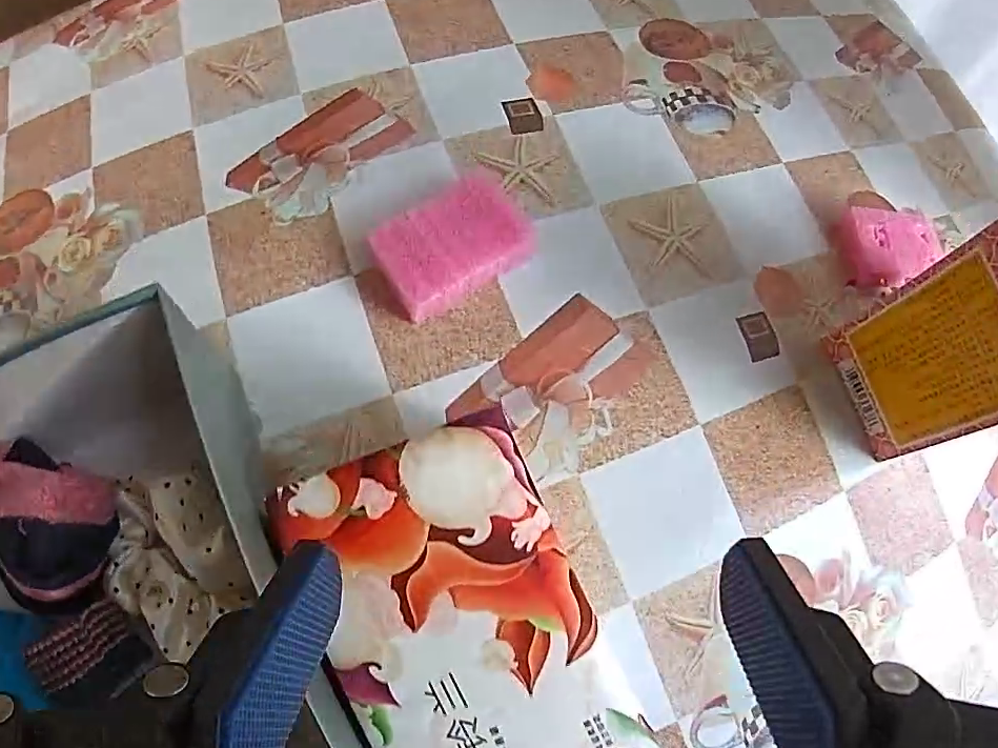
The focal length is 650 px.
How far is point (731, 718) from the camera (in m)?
0.271
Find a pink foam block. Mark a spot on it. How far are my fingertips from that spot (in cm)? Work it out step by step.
Where the fingertips would meet: at (527, 551), depth ≈ 13.1 cm
Pink foam block: at (448, 245), depth ≈ 29.2 cm
Forward = object depth - fingertip depth = 29.2 - 13.1 = 16.1 cm
Right of the fingertips ≈ -3.7 cm
Down from the fingertips ≈ -9.8 cm
Distance = √(forward² + right² + down²) = √(16.1² + (-3.7)² + (-9.8)²) = 19.2 cm
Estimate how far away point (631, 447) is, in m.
0.301
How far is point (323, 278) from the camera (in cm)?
30.1
